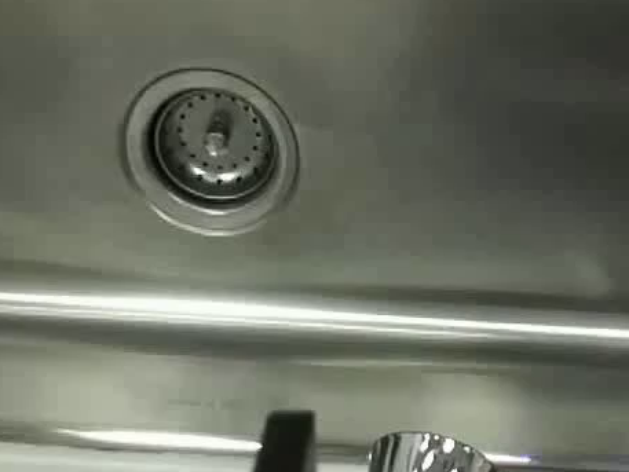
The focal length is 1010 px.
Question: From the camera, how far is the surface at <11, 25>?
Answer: approx. 643 mm

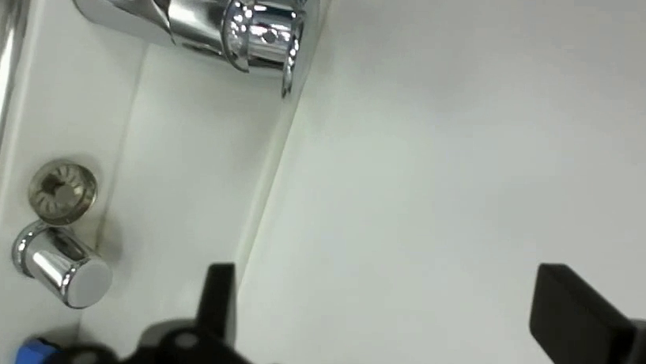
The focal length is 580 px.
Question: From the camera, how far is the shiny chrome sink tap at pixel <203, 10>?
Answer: approx. 335 mm

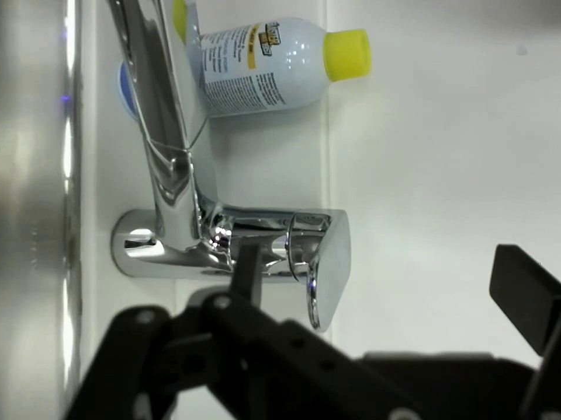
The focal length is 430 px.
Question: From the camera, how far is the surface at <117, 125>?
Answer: approx. 353 mm

